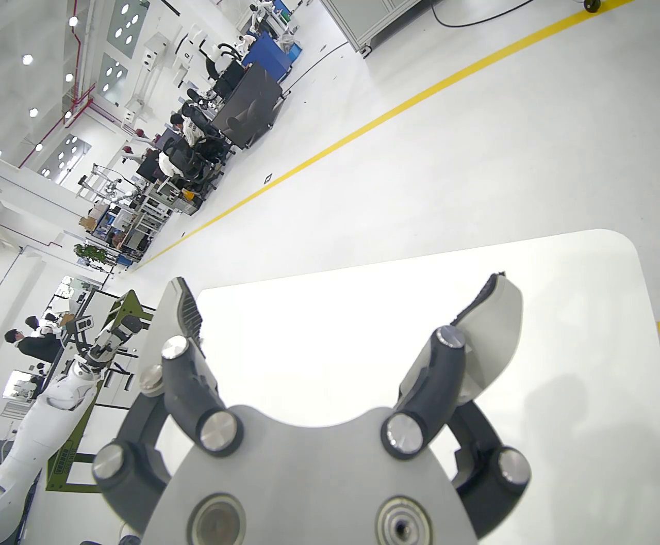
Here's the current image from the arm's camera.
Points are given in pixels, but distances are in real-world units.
Query: Measure how far point <166, 176> and point <208, 354> are from each other.
Result: ~3.086 metres.
Query: Could you figure out which of point <257, 376> and point <320, 411> is farther away?
Result: Point <257, 376>.
Query: Give me the depth of point <166, 176>.
Result: ~2.899 metres.
Query: Which is closer to the camera if you compare point <167, 173> and point <518, 514>?
Result: Point <518, 514>.
Query: Could you estimate how far point <208, 354> is from the camera?
Result: ~0.651 metres.
Query: Tell me the distance from the camera to point <231, 265>.
Result: ~2.037 metres.
